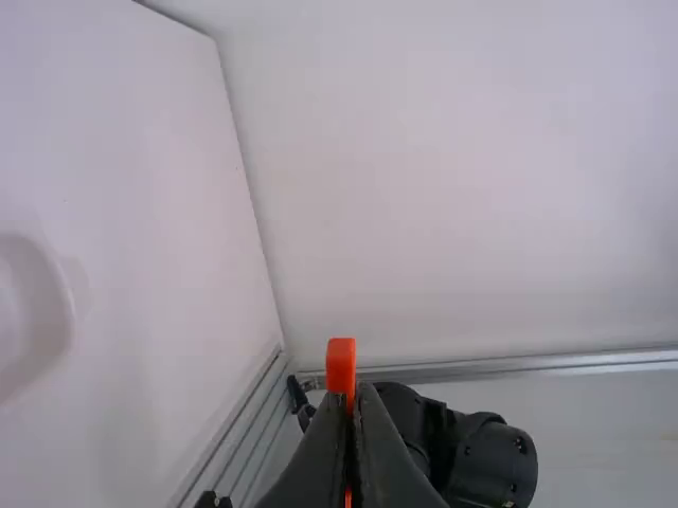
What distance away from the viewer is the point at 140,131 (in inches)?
22.92

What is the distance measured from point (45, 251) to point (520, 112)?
781mm

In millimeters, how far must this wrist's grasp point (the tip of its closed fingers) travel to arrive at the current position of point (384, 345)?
895

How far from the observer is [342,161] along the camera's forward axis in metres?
0.875

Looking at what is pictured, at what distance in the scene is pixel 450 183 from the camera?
846mm

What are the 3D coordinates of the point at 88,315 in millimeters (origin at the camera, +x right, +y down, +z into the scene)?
(-289, 64, 456)

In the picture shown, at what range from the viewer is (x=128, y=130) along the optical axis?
557mm

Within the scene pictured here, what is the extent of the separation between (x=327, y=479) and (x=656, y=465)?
44.60 inches

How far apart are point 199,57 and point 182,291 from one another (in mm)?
453

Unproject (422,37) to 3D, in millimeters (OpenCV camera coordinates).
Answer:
(140, -419, 779)

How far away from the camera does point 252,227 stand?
91.3 cm

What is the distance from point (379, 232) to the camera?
901 millimetres

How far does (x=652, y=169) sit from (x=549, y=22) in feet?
1.097

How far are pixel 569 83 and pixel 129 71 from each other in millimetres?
741

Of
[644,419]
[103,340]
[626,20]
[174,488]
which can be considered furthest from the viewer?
[644,419]

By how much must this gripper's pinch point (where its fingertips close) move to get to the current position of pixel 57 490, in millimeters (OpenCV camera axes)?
(-281, 191, 302)

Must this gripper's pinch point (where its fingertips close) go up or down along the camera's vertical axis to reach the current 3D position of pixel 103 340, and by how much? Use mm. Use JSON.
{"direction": "down", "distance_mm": 60}

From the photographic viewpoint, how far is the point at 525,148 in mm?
800

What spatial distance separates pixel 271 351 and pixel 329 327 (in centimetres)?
14.6

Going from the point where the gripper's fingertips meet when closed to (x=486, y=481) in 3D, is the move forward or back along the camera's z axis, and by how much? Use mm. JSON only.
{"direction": "forward", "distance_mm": 178}

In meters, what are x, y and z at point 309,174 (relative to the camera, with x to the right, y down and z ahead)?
(-0.083, -0.182, 0.896)

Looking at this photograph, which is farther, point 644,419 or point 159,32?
point 644,419

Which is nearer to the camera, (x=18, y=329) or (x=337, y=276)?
(x=18, y=329)

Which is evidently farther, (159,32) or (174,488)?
(159,32)

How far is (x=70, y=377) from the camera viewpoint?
0.424 m

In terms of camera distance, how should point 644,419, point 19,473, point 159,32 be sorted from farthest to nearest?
point 644,419, point 159,32, point 19,473

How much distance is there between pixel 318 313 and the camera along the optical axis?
0.976 metres
